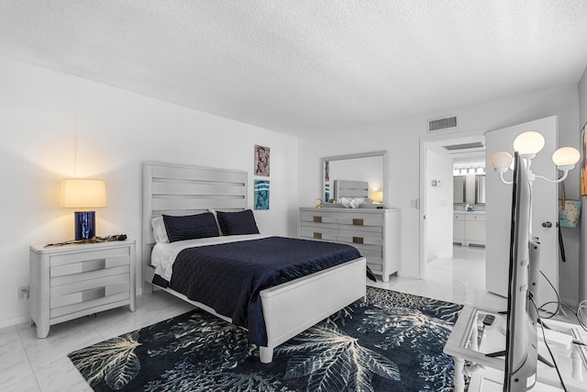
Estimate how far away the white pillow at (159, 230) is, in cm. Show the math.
Opposite edges: (156, 216), (162, 243)
Real span: about 32.1 cm
Span in pixels = sqrt((162 - 156)^2 + (243 - 216)^2) = 28 px
Focal length: about 290 px
Distance = focal length * real span / span in pixels = 290 * 32.1 / 28 = 332.5 cm
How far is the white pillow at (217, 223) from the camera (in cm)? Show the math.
Opposite edges: (210, 208), (222, 235)
Real span: about 41.9 cm
Span in pixels = sqrt((222 - 210)^2 + (235 - 208)^2) = 30 px
Distance = focal length * real span / span in pixels = 290 * 41.9 / 30 = 405.0 cm
